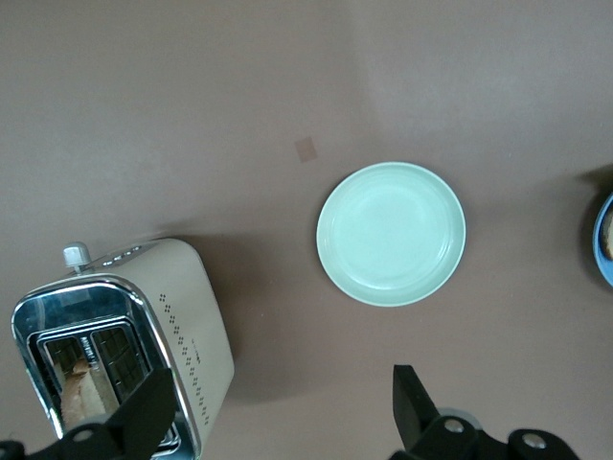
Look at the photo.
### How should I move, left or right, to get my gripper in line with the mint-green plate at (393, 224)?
Right

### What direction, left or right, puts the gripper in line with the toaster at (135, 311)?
Left

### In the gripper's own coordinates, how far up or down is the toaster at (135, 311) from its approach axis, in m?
Down by 0.032 metres

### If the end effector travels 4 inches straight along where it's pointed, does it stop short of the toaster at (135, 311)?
Yes

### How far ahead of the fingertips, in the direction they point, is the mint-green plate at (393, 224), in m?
About 0.354 metres

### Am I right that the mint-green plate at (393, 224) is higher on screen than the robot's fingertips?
Yes

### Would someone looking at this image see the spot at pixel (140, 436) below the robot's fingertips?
Yes

